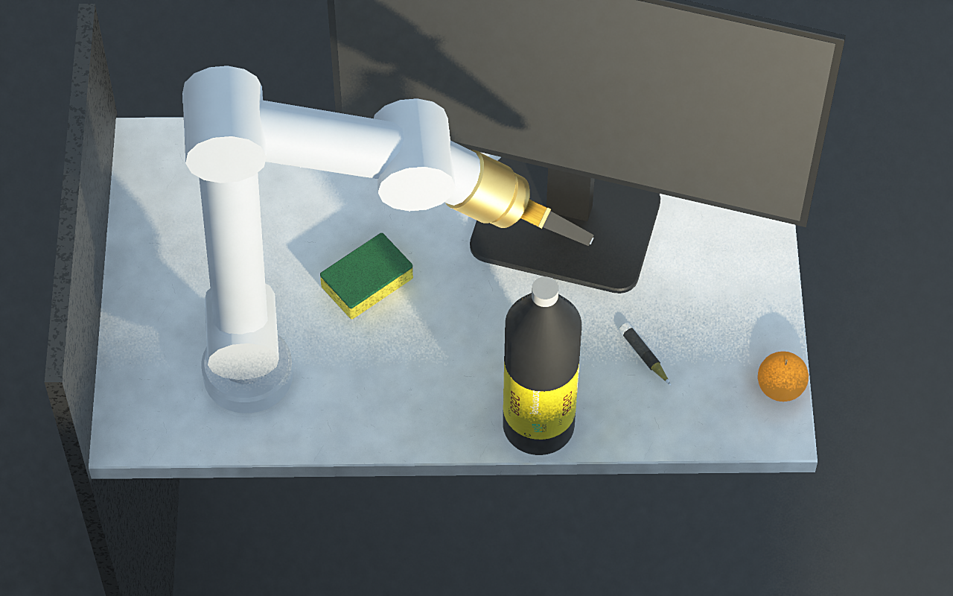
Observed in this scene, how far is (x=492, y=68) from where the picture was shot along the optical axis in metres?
2.98

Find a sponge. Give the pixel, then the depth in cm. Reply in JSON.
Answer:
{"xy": [366, 276], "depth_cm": 314.0}

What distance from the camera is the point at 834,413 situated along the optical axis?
4092mm

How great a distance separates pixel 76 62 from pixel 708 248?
827 millimetres

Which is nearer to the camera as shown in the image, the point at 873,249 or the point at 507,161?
the point at 507,161

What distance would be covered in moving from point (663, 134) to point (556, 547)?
1139mm

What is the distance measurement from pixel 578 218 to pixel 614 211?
0.05 meters

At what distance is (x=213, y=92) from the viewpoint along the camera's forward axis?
262.6 cm

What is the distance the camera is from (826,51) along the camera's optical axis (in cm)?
278.0

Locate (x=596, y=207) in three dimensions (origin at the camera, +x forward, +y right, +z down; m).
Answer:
(3.222, 0.154, -0.116)

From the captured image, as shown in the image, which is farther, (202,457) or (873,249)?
(873,249)

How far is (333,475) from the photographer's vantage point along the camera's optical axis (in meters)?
3.06

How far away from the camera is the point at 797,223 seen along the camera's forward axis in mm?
3069

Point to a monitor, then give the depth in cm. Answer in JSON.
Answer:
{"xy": [602, 111], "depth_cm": 298.7}

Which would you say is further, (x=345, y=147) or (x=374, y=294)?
(x=374, y=294)

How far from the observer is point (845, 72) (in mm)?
4457

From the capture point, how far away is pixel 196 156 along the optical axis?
2619 mm

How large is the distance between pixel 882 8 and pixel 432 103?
1965 millimetres

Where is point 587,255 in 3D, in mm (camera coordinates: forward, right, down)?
(3183, 140, -54)
